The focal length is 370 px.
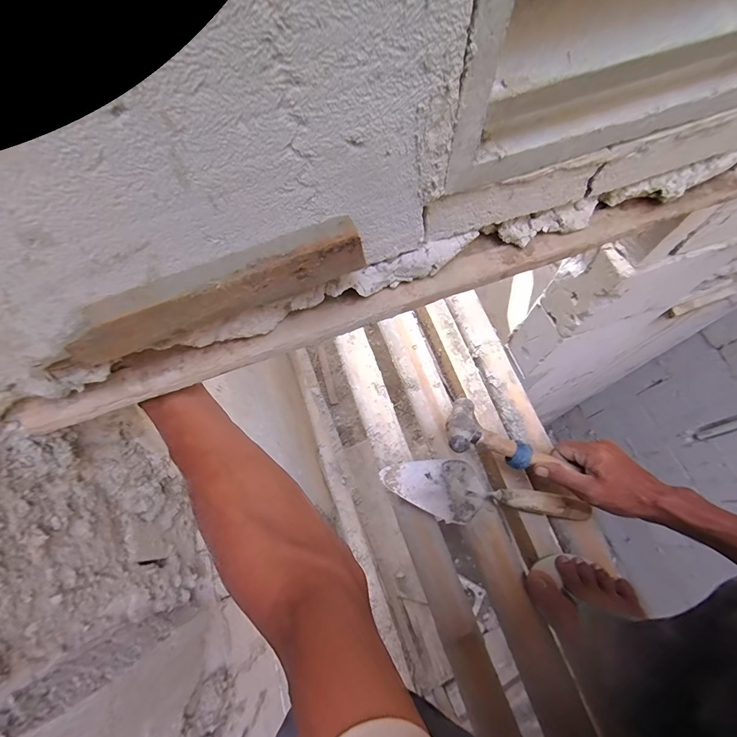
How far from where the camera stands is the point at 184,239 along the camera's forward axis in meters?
0.227

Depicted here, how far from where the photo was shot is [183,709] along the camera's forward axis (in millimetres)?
403

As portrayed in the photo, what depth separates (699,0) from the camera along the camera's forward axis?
22.5 centimetres

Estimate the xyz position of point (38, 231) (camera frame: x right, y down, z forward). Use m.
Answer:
(-0.175, -0.072, 0.193)

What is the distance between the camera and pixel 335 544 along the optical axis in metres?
0.290

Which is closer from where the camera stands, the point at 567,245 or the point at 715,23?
the point at 715,23

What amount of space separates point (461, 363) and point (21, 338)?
0.528 m

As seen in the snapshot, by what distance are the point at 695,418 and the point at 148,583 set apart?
1544 mm

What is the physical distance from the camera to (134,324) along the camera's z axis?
249 millimetres

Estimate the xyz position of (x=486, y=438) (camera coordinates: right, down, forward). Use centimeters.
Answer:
(15.6, 9.3, 48.4)

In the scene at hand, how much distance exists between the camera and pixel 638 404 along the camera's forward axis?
55.66 inches

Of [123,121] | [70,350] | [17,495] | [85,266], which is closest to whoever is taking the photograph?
[123,121]

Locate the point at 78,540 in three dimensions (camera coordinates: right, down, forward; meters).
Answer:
(-0.283, 0.169, 0.355)

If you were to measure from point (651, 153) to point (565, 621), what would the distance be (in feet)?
1.732

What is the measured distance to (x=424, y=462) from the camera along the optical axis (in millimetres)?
547

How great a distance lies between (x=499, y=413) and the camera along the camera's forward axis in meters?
0.594

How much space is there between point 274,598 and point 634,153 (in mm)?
431

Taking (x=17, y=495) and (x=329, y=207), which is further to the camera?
(x=17, y=495)

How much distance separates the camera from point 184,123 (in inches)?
6.80

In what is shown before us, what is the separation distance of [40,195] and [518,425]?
585 mm

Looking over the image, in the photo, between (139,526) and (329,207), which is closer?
(329,207)

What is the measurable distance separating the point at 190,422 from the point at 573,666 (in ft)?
1.813

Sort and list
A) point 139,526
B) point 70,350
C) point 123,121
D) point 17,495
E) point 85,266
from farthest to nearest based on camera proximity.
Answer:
point 139,526 → point 17,495 → point 70,350 → point 85,266 → point 123,121
